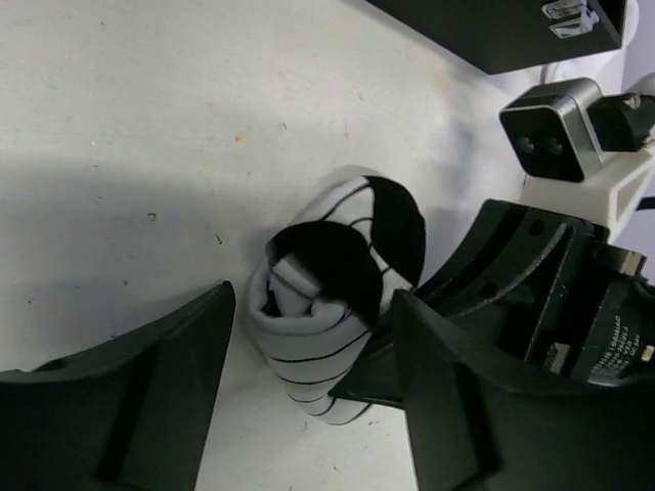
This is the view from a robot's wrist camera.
- the black box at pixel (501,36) sideways distance from gripper: 9.8 centimeters to the right.
- estimated depth of the black box: 21.1 centimeters.
